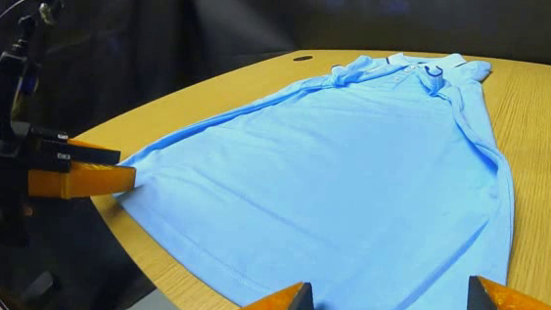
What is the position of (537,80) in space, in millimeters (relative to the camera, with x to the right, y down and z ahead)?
(441, -156, 389)

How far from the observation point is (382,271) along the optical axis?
0.17 metres

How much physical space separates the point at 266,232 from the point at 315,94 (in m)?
0.32

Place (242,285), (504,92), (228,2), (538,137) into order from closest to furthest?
(242,285) < (538,137) < (504,92) < (228,2)

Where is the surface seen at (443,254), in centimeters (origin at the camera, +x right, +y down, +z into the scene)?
(9.6, 7.0, 15.9)

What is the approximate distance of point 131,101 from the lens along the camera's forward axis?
38.71 inches

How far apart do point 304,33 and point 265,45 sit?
16.8 cm

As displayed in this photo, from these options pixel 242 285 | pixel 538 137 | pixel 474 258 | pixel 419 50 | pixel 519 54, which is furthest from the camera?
pixel 419 50

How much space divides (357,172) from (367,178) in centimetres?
1.4

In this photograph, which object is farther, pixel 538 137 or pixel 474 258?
pixel 538 137

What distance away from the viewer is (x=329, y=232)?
209mm

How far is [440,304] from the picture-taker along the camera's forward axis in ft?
0.42

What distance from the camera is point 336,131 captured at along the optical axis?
349 millimetres

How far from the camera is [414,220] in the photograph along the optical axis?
0.19m

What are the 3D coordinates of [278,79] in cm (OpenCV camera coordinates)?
(0.0, -17.3, 63.3)

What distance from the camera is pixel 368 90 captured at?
460 mm

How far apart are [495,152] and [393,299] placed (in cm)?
16.6

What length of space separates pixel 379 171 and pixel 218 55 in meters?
1.01

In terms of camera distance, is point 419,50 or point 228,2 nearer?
point 419,50

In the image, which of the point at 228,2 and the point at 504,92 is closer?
the point at 504,92

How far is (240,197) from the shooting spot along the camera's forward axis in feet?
0.90

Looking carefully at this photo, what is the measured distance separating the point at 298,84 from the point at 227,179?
10.42 inches

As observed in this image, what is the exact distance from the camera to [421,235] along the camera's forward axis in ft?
0.59
